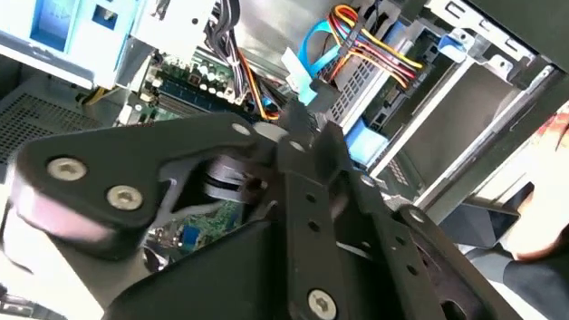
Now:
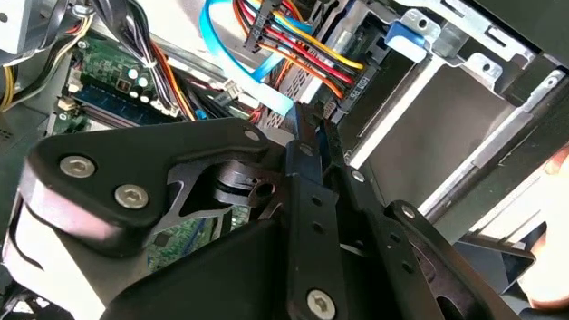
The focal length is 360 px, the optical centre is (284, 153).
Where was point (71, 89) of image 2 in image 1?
[154, 84]
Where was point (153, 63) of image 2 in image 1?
[237, 62]
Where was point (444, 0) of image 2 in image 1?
[481, 23]
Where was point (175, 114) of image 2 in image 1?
[239, 102]
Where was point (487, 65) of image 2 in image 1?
[503, 63]
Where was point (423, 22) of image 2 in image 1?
[463, 35]
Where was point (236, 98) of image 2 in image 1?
[295, 89]
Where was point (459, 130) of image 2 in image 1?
[476, 108]
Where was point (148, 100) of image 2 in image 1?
[215, 91]
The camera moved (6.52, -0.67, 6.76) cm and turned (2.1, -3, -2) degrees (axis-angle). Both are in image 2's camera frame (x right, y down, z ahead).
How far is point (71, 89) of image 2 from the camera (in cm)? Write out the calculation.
Same point in image 1: (154, 84)
Lens distortion: small
Corrected for the turn = (154, 84) rotated by (-2.1, 3, 2) degrees = (178, 95)
Disparity in x = 178 − 71 = 107 px
Pixels from centre = 178 − 284 = -106 px
Depth = (focal length × move right − pixels from centre × move ahead) ÷ disparity = (360 × 6.52 − (-106) × 6.76) ÷ 107 = (2347.2 − (-716.56)) ÷ 107 = 3063.76 ÷ 107 = 28.6 cm
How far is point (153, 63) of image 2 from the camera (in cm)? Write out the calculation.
Same point in image 1: (237, 62)
Lens distortion: small
Corrected for the turn = (237, 62) rotated by (-2.1, 3, 2) degrees = (259, 75)
Disparity in x = 259 − 153 = 106 px
Pixels from centre = 259 − 284 = -25 px
Depth = (focal length × move right − pixels from centre × move ahead) ÷ disparity = (360 × 6.52 − (-25) × 6.76) ÷ 106 = (2347.2 − (-169)) ÷ 106 = 2516.2 ÷ 106 = 23.7 cm
